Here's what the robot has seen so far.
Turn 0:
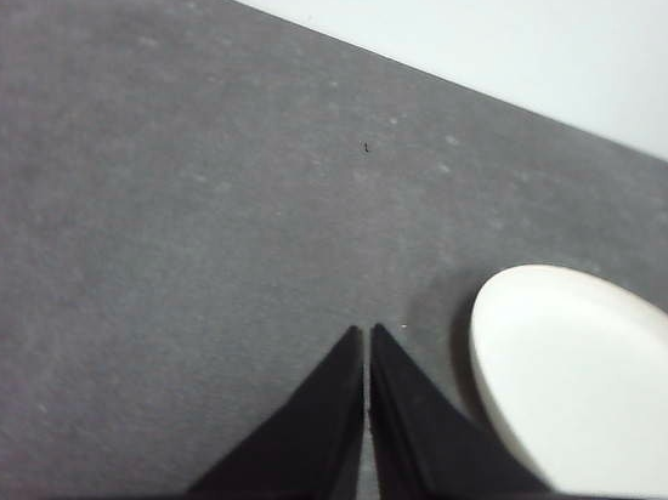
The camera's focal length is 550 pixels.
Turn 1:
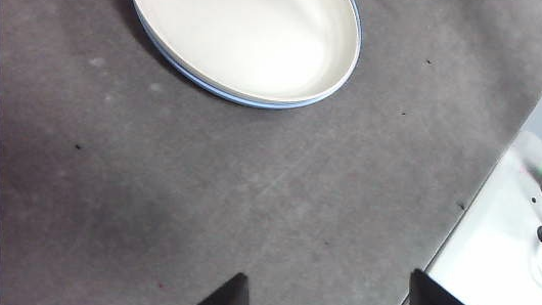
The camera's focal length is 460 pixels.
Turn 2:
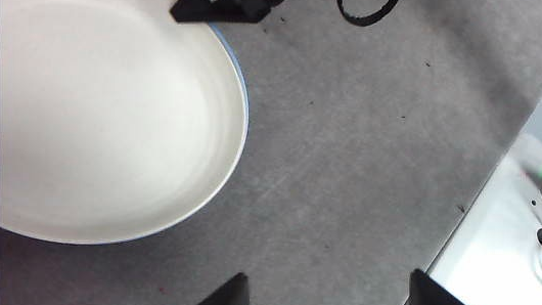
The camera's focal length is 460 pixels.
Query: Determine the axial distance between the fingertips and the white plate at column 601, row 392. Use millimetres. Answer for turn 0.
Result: In the gripper's forward direction, the gap from the tips to the white plate at column 601, row 392 measures 158 mm.
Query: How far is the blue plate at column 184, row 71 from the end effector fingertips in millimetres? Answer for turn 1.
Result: The gap between the jaw tips and the blue plate at column 184, row 71 is about 281 mm.
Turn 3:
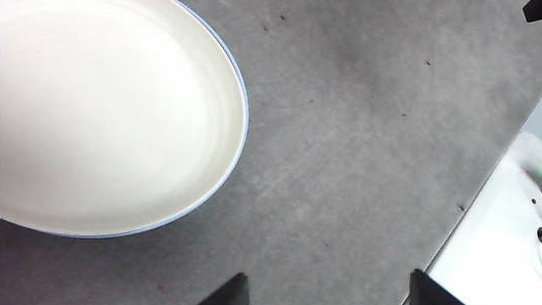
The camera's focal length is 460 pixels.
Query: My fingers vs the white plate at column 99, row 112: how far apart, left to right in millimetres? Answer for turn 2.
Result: The off-center distance of the white plate at column 99, row 112 from the gripper centerline is 153 mm to the left.
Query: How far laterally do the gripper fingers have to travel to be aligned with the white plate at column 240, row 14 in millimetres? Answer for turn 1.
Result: The TCP must translate sideways to align with the white plate at column 240, row 14, by 80 mm to the left.
